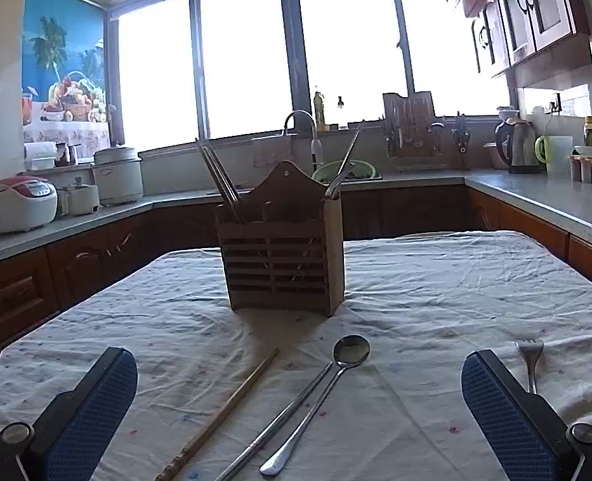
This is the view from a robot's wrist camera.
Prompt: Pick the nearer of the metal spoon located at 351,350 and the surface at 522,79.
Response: Pretty sure it's the metal spoon located at 351,350.

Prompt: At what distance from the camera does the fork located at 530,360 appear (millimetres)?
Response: I'd say 288 millimetres.

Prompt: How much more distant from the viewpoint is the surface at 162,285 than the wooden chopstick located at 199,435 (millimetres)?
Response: 393 millimetres more distance.

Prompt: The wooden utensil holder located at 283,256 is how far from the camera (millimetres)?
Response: Around 479 millimetres.

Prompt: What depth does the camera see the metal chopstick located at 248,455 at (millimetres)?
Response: Close to 238 millimetres.

